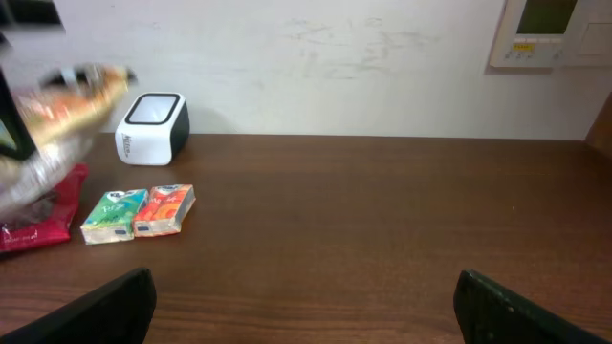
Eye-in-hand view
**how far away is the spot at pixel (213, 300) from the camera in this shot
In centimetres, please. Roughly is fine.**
about 29 centimetres

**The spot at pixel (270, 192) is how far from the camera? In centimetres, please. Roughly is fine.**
about 45 centimetres

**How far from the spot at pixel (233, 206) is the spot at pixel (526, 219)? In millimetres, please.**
about 385 millimetres

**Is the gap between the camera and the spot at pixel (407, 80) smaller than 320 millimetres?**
no

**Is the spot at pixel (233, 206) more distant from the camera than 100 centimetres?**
no

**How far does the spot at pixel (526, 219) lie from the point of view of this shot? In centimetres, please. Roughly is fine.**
about 40 centimetres

